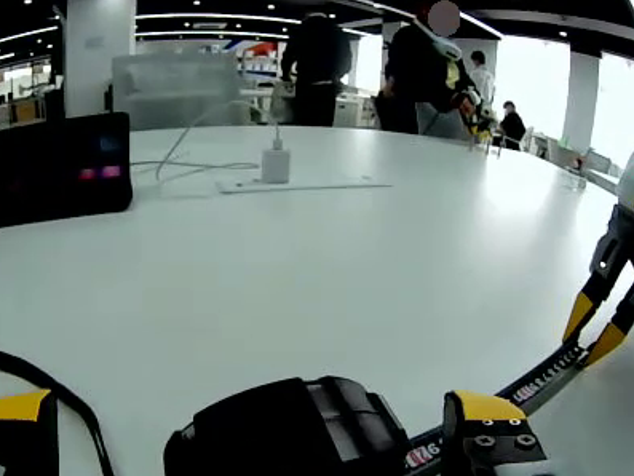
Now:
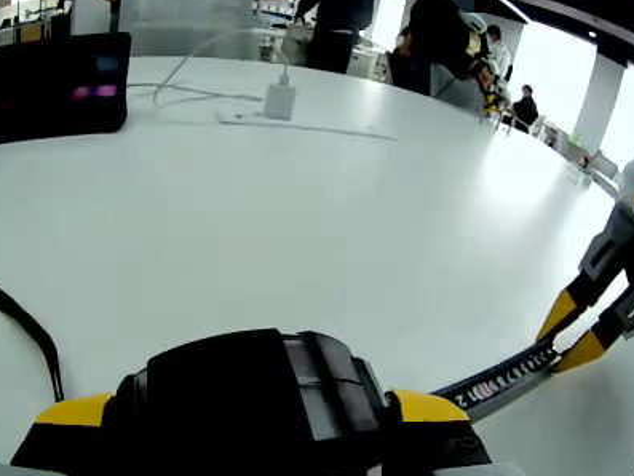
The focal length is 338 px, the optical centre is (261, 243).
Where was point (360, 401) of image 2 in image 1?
[377, 427]
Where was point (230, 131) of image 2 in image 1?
[233, 200]
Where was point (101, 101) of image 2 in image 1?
[107, 181]
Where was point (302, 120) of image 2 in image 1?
[299, 181]
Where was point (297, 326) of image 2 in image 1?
[317, 373]
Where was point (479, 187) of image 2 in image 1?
[477, 217]
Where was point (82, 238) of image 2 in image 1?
[106, 315]
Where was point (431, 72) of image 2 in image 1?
[417, 111]
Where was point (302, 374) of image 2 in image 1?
[325, 410]
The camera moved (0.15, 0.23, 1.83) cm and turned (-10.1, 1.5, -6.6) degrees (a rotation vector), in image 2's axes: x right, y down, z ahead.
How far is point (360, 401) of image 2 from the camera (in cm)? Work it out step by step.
Same point in image 1: (377, 427)
Lens distortion: too large to triangulate
Depth by eye ≈ 7.7 cm
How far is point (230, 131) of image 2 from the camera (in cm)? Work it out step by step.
Same point in image 1: (233, 200)
Lens distortion: small
With the camera's turn undone = (233, 200) rotated by (10.1, -1.5, 6.6) degrees = (232, 134)
Shift in y = 134 - 131 = 3 px, too small to triangulate
Depth by eye ≈ 42.3 cm
